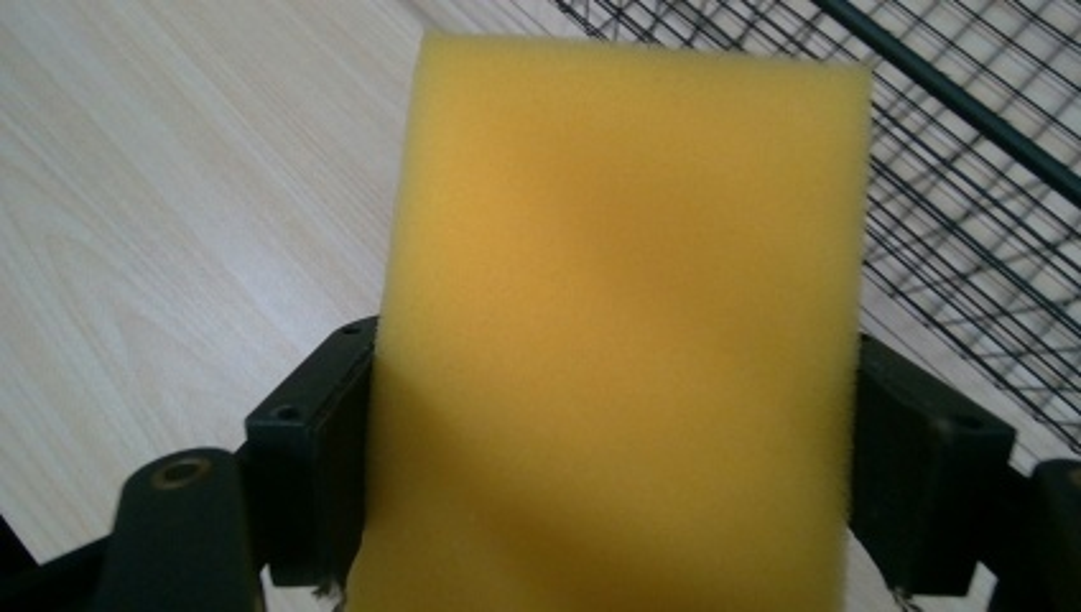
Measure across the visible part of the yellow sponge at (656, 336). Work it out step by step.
Actual size: about 6.1 cm
Endpoints: (380, 321), (854, 347)
Size in pixels = sqrt((854 - 380)^2 + (347 - 321)^2) = 475 px
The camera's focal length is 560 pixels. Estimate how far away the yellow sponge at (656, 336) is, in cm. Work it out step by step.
Distance = focal length * actual size / size in pixels = 560 * 6.1 / 475 = 7.2 cm
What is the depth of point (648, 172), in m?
0.069
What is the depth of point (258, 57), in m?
0.205
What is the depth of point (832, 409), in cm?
6.9
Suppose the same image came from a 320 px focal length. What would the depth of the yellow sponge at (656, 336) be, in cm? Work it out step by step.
Distance = focal length * actual size / size in pixels = 320 * 6.1 / 475 = 4.1 cm
